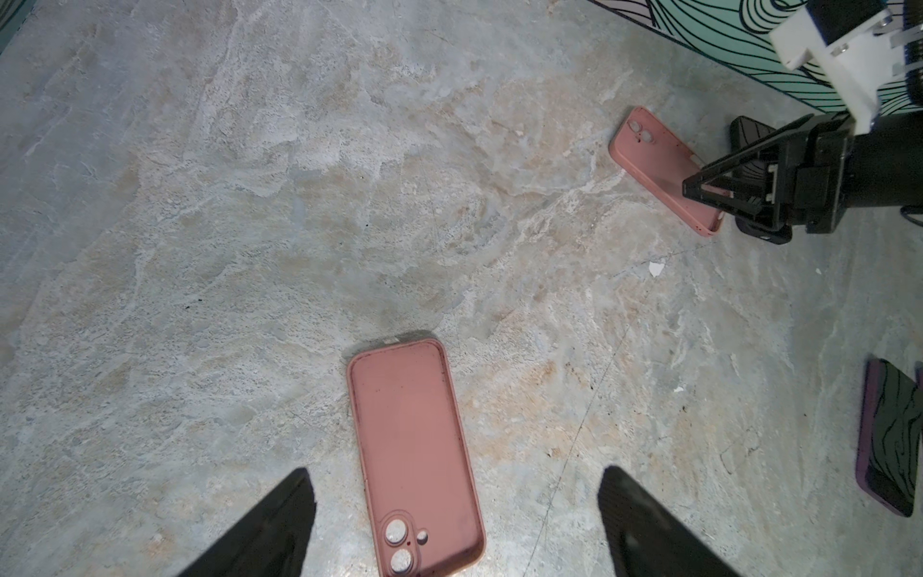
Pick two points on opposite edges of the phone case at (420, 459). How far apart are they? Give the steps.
Physical size ≈ 7.6 cm
Edge pixels: (362, 470), (467, 451)
Size in the image = √((467 − 362)² + (470 − 451)²) = 107 px
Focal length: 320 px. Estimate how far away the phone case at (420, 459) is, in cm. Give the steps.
Depth = focal length × physical size / size in the image = 320 × 7.6 / 107 = 22.7 cm
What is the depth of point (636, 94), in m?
0.38
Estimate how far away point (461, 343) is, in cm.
26.4
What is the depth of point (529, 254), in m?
0.30
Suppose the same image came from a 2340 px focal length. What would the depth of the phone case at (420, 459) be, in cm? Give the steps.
Depth = focal length × physical size / size in the image = 2340 × 7.6 / 107 = 166.2 cm
